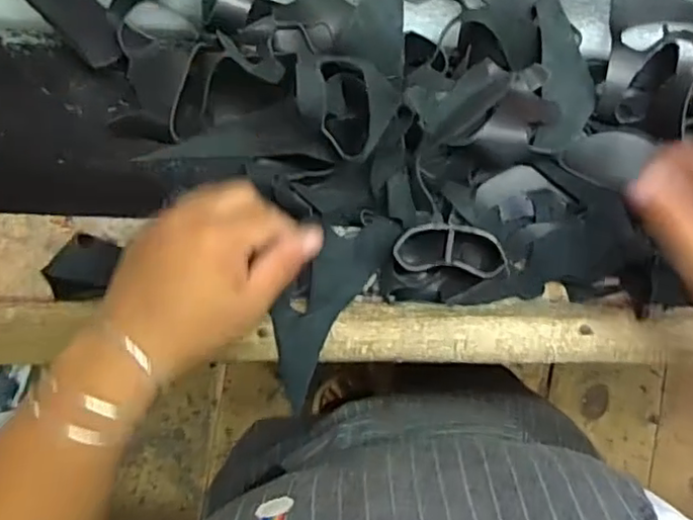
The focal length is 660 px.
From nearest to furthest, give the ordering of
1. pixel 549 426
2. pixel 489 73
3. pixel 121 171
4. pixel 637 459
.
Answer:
pixel 489 73, pixel 121 171, pixel 549 426, pixel 637 459

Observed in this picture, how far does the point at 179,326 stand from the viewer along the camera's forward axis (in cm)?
36.2

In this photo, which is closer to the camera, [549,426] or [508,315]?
[508,315]

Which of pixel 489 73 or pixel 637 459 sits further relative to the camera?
pixel 637 459

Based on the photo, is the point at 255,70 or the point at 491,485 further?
the point at 255,70

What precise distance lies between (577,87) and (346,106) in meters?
0.168

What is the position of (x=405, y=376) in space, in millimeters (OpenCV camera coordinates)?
(113, 218, 1235)

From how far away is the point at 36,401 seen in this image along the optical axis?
358 mm

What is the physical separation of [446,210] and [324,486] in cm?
24.0

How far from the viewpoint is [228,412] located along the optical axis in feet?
4.473

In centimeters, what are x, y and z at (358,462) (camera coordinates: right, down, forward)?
(0.7, 9.9, 32.7)

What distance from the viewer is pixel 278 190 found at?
0.473 m

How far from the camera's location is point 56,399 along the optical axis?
360mm

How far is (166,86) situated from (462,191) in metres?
0.222

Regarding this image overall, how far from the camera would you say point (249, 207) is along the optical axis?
38.6cm

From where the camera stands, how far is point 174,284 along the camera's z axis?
36.0 centimetres

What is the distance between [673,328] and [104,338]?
37.3 centimetres

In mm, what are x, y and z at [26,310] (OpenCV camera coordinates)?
(-209, 33, 470)

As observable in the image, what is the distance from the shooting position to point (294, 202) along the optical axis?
18.71 inches

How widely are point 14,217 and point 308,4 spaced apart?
0.258m

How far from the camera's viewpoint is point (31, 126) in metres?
0.514

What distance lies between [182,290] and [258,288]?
0.044 meters

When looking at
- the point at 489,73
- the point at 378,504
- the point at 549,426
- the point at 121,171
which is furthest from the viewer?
the point at 549,426
